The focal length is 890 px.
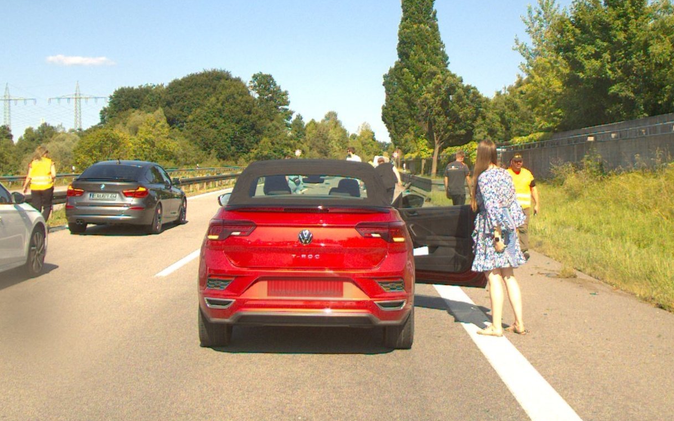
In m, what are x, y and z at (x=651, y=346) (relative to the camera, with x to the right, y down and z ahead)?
(2.69, 1.11, 7.69)

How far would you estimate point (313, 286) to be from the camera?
23.0 feet

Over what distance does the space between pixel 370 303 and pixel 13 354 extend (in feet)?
9.53

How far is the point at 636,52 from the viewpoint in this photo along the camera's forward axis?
29.3 meters

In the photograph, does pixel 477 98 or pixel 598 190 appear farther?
pixel 477 98

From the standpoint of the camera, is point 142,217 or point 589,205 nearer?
point 142,217

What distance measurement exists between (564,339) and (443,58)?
192 feet

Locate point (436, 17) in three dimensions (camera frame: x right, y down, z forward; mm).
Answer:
(7263, -13458, 64836)

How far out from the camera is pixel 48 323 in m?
8.54

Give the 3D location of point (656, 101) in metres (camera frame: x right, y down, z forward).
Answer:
(10.16, -3.31, 28.23)

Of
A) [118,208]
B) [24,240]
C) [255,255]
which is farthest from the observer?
[118,208]

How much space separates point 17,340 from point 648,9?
2648 cm

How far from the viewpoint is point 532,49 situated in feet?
143

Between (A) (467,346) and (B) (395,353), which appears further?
(A) (467,346)

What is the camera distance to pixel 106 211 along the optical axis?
17.7 metres

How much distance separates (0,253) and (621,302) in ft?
23.5

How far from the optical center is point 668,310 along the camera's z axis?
963cm

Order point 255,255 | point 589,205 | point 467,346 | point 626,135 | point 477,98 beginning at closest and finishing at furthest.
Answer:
point 255,255, point 467,346, point 589,205, point 626,135, point 477,98

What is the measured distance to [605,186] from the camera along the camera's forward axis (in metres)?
24.5

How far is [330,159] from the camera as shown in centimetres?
807

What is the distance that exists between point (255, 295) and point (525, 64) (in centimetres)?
3925

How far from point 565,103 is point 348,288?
29710 millimetres

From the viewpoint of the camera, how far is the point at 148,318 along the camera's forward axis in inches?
348
